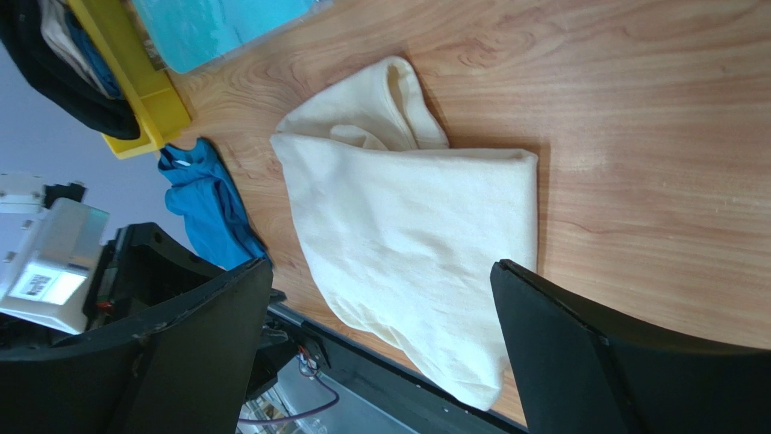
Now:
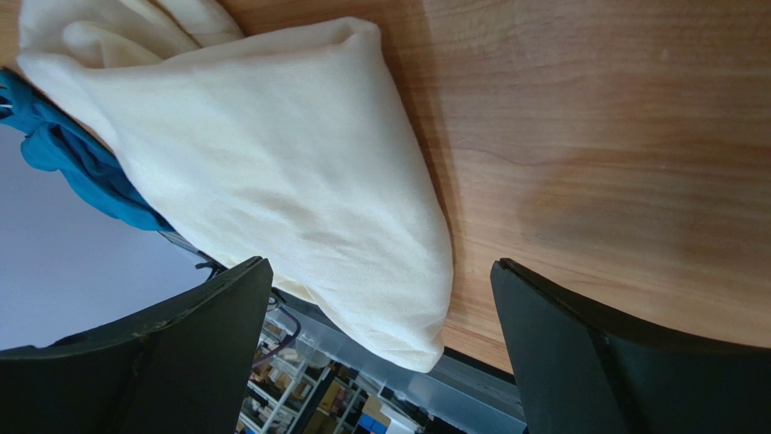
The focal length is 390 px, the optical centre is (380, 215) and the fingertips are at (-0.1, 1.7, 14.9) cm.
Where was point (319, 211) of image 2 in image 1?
[458, 250]
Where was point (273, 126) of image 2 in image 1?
[457, 192]
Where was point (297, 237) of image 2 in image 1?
[436, 266]
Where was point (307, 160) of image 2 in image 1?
[470, 215]
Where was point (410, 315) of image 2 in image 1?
[494, 342]
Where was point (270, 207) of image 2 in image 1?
[426, 244]
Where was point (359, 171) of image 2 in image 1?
[500, 226]
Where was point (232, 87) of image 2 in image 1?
[455, 169]
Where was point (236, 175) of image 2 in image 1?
[413, 220]
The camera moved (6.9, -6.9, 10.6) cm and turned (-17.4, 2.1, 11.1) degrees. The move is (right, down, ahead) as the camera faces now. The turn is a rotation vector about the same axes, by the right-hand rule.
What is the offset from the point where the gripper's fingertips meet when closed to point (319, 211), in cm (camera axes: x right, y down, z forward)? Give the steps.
In image 1: (458, 250)
Lens distortion: small
Corrected for the turn = (458, 250) rotated by (17.4, -2.1, -11.1) degrees = (439, 116)
Shift in x = 439 − 319 = 120 px
Pixels from centre = 439 − 380 = 59 px
Depth = (focal length × move right − pixels from centre × move ahead) ÷ shift = (390 × 6.9 − 59 × 10.6) ÷ 120 = (2691 − 625.4) ÷ 120 = 2065.6 ÷ 120 = 17.2 cm
Right of the camera = (x − centre x) × depth ÷ focal length = (319 − 380) × 17.2 ÷ 390 = -2.7 cm
Down from the camera = (y − centre y) × depth ÷ focal length = (211 − 215) × 17.2 ÷ 390 = -0.2 cm
From the fingertips = (right, down, depth) − fingertips = (-2.7, -0.2, 17.2) − (-0.1, 1.7, 14.9) = (-2.6, -1.9, 2.3) cm
If I closed now, would that point be between the fingertips? no
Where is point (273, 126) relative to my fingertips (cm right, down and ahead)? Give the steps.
In image 1: (457, 192)
Lens distortion: small
Corrected for the turn = (457, 192) rotated by (17.4, -2.1, -11.1) degrees = (429, 54)
Shift in x = 429 − 273 = 156 px
Pixels from centre = 429 − 380 = 49 px
Depth = (focal length × move right − pixels from centre × move ahead) ÷ shift = (390 × 6.9 − 49 × 10.6) ÷ 156 = (2691 − 519.4) ÷ 156 = 2171.6 ÷ 156 = 13.9 cm
Right of the camera = (x − centre x) × depth ÷ focal length = (273 − 380) × 13.9 ÷ 390 = -3.8 cm
Down from the camera = (y − centre y) × depth ÷ focal length = (126 − 215) × 13.9 ÷ 390 = -3.2 cm
From the fingertips = (right, down, depth) − fingertips = (-3.8, -3.2, 13.9) − (-0.1, 1.7, 14.9) = (-3.7, -4.9, -1.0) cm
If I closed now, would that point be between the fingertips? no
